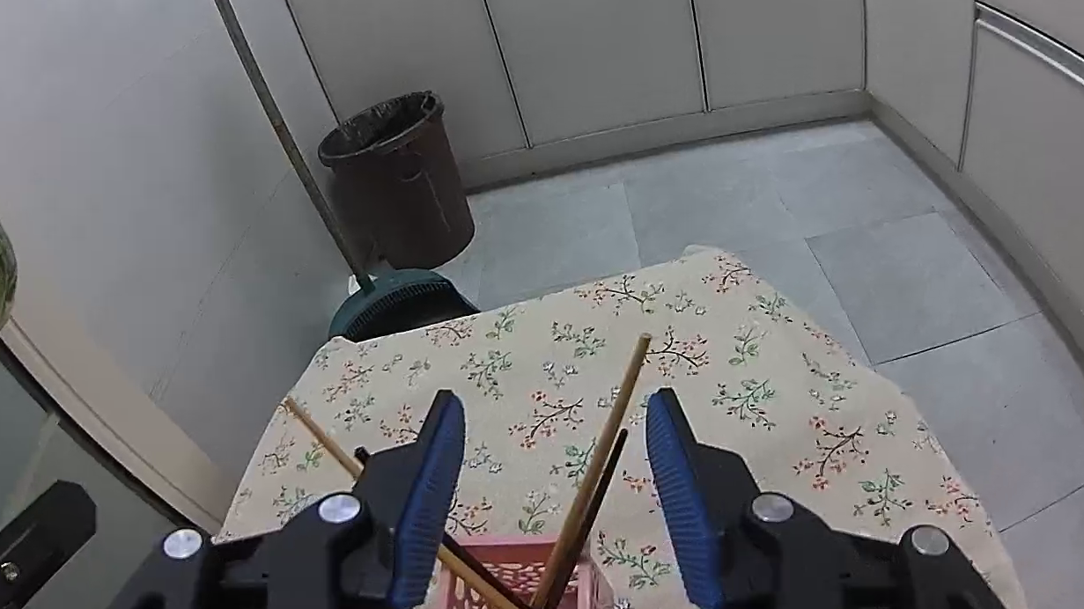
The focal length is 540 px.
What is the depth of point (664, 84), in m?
1.101
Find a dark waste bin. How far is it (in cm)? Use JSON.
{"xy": [390, 157], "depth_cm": 90.7}
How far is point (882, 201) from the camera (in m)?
0.911
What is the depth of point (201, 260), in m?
0.653
